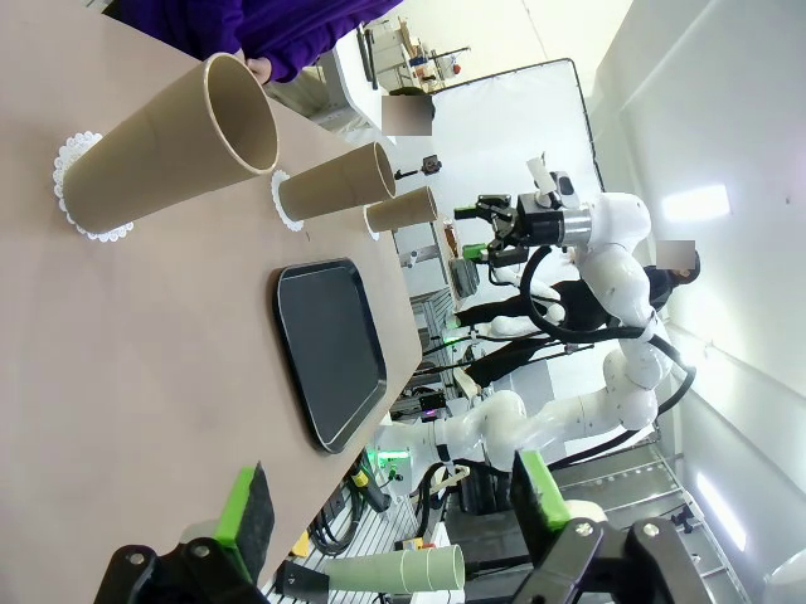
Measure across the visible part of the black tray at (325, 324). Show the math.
Physical size ≈ 26.1 cm
Edges: (308, 264), (355, 429)
Apparent size = √((355 − 308)² + (429 − 264)²) = 172 px
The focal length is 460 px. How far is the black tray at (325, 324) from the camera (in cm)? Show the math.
Distance = focal length × physical size / apparent size = 460 × 26.1 / 172 = 69.8 cm
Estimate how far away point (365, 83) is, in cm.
155.6
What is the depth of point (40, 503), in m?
0.200
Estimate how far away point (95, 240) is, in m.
0.295
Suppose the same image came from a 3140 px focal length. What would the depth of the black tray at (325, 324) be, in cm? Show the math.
Distance = focal length × physical size / apparent size = 3140 × 26.1 / 172 = 476.5 cm
